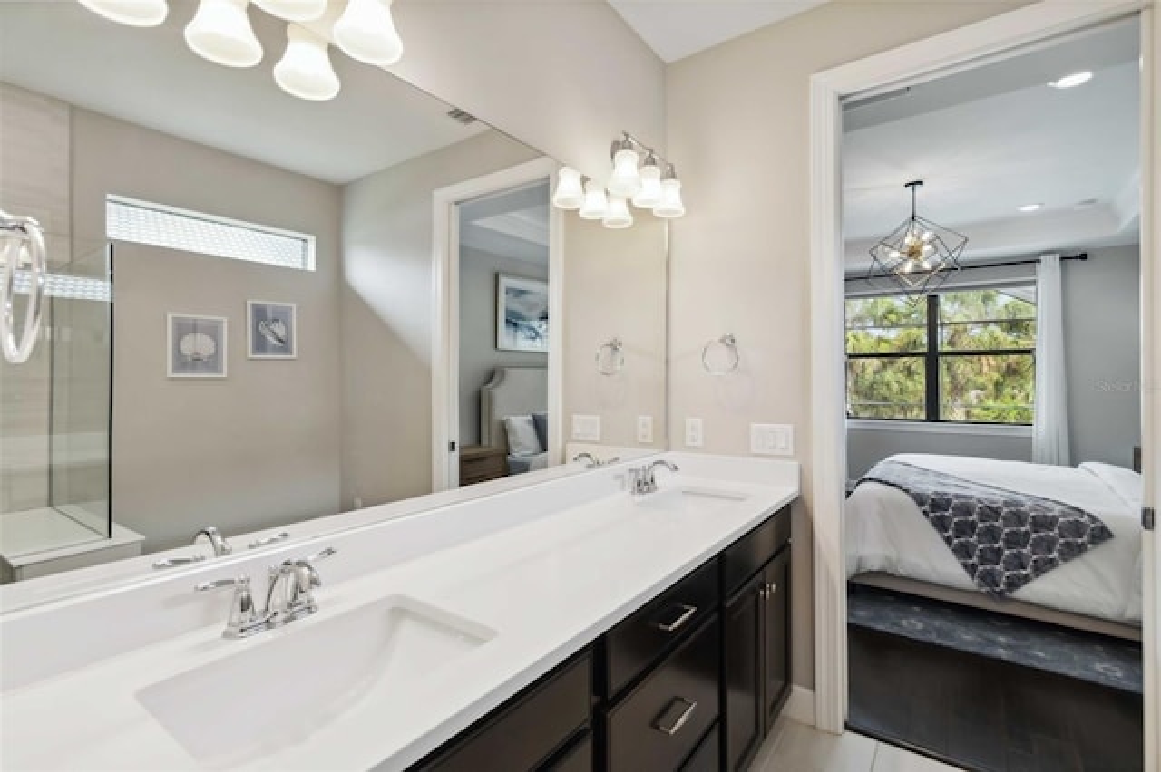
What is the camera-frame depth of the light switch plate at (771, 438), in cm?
210.7
